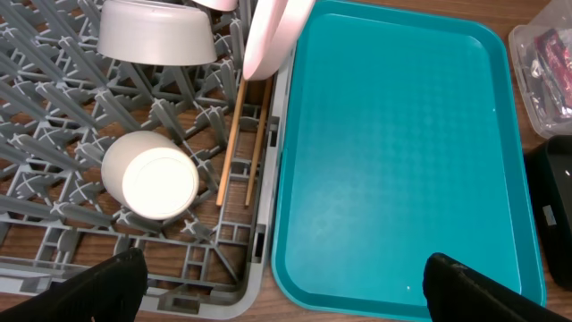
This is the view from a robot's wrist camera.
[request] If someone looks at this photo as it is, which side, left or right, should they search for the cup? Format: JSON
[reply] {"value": "left"}
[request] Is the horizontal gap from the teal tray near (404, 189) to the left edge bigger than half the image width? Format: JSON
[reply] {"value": "yes"}
